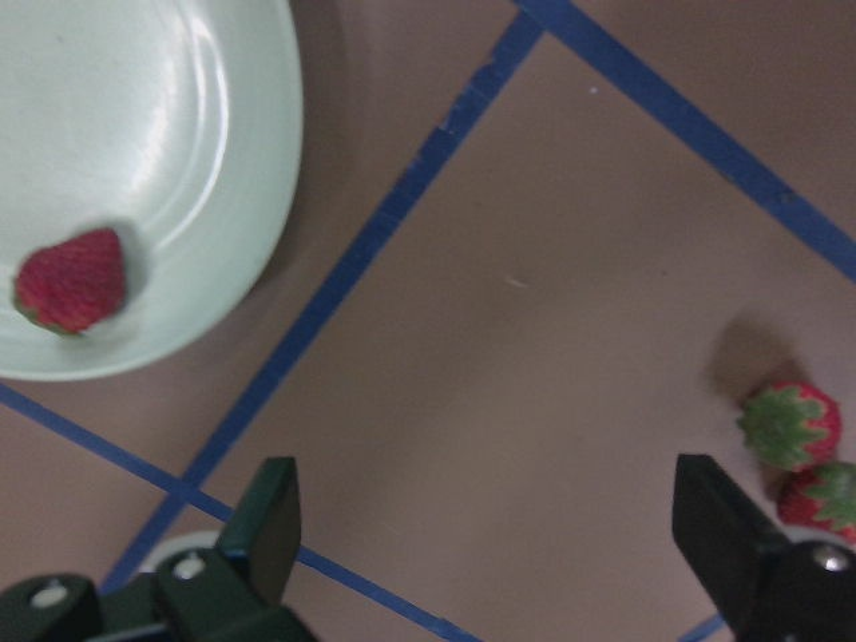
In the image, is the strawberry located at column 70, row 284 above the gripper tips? Yes
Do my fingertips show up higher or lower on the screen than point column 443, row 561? Higher
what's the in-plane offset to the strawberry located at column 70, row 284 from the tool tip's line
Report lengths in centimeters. Left 13 cm, then up 4 cm
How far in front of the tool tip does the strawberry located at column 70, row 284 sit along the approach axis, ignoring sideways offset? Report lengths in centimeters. 5 cm
